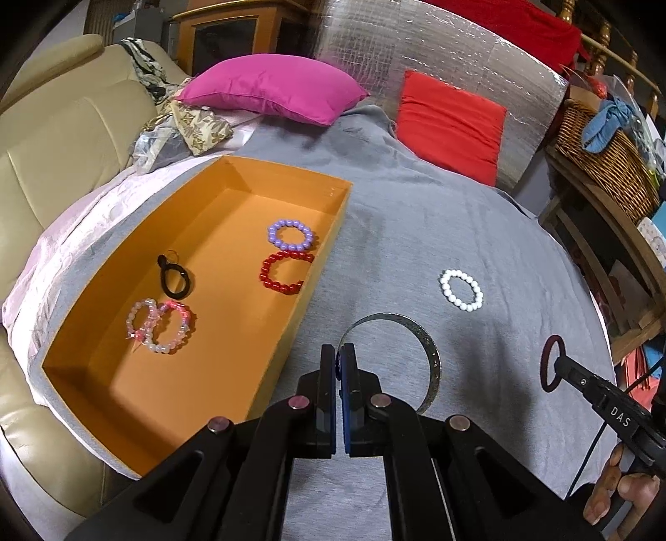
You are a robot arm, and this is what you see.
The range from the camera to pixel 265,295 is 25.4 cm.
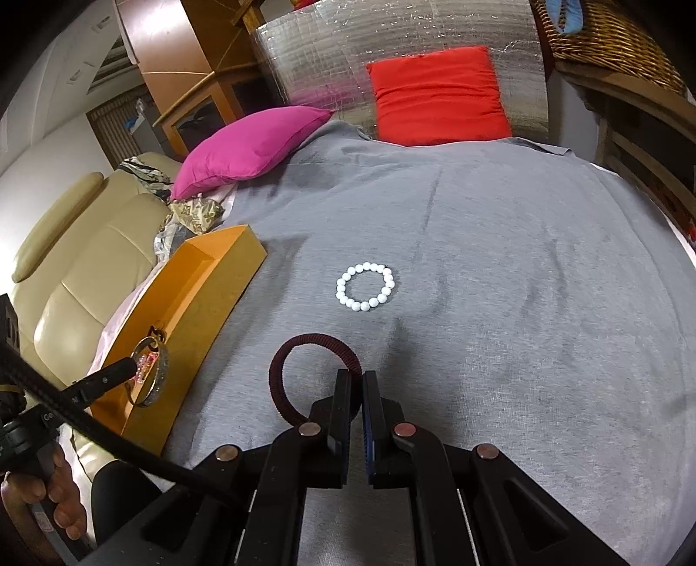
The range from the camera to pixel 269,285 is 35.2 cm.
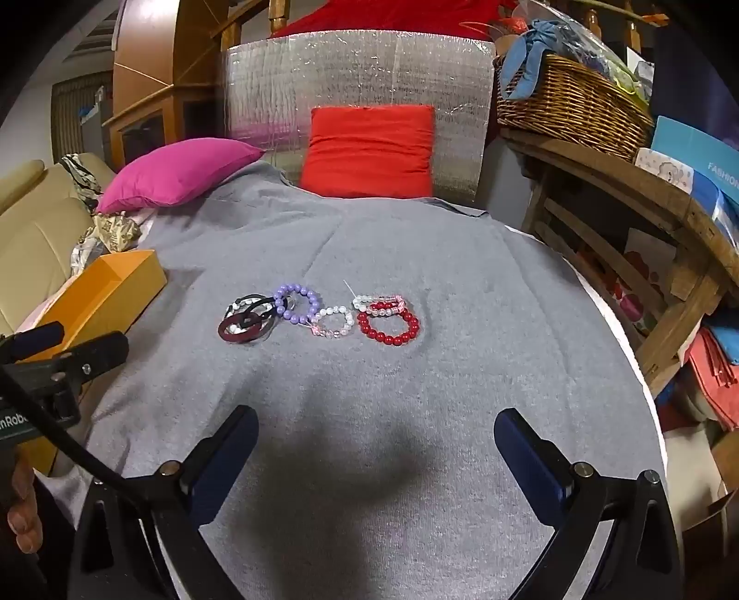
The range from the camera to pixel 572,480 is 5.8 cm.
